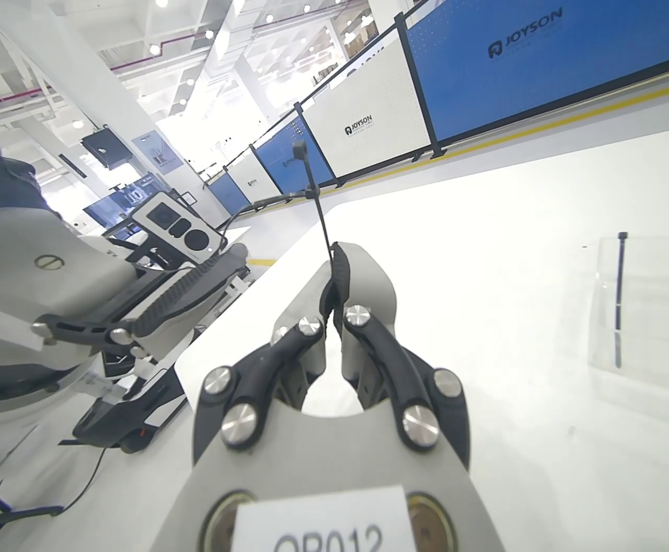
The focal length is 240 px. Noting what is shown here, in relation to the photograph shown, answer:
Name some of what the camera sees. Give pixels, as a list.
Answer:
- black zip tie (322, 224)

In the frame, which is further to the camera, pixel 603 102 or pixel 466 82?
pixel 466 82

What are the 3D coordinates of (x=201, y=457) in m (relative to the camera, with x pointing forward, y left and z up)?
(0.053, 0.034, -0.045)

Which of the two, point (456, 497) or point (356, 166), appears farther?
point (356, 166)

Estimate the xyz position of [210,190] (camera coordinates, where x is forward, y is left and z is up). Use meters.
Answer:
(4.194, 2.501, 1.252)

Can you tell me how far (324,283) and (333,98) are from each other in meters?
2.87

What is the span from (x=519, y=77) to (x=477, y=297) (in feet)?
6.99

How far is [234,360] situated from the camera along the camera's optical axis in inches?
14.68

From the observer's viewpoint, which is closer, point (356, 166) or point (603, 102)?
point (603, 102)

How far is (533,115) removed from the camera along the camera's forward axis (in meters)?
1.70

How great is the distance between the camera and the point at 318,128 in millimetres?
2749

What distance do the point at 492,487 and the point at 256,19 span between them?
5940mm

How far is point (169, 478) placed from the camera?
1.09 metres

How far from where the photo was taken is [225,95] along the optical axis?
4.43 m

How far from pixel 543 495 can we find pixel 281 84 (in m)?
5.93

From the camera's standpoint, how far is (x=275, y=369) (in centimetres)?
7.1

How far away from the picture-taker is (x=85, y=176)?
3239 millimetres

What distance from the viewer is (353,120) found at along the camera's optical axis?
2479mm
